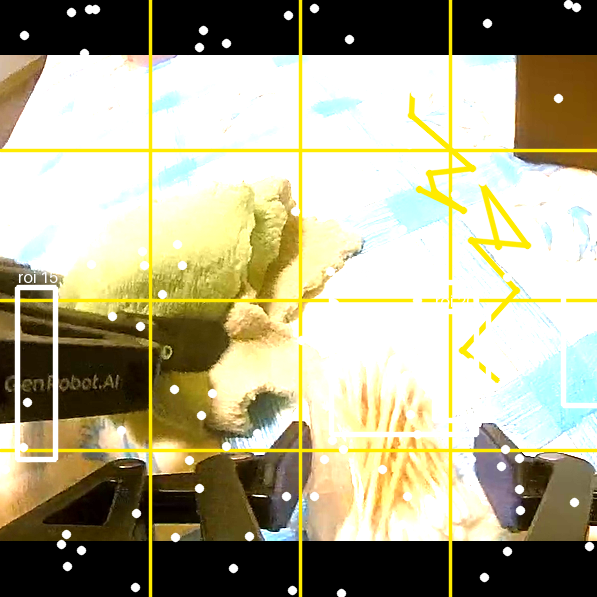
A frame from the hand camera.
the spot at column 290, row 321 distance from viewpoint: 21.5 cm.
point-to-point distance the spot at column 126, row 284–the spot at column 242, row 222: 5.3 cm.
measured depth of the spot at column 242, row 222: 19.9 cm.
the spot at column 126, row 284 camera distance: 17.4 cm.
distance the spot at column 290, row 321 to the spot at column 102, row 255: 8.3 cm.
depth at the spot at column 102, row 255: 18.1 cm.
